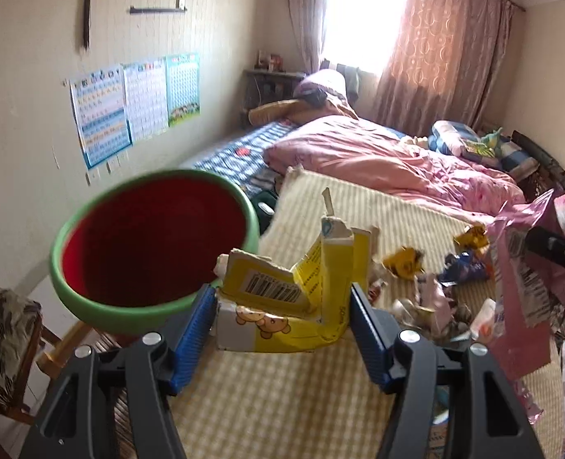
[INFO] the torn yellow carton seen at (287, 294) or the checked mat seen at (283, 409) in front: the torn yellow carton
[INFO] pixel (401, 76) depth: 2.08 m
[INFO] Euclidean distance the checked mat seen at (283, 409) to the torn yellow carton seen at (287, 294): 0.13 m
[INFO] depth reading for the green-rimmed red basin seen at (156, 249): 0.36 m
[INFO] depth of pixel (385, 238): 0.35 m
[INFO] front-most of pixel (228, 98), pixel (350, 130): pixel (350, 130)
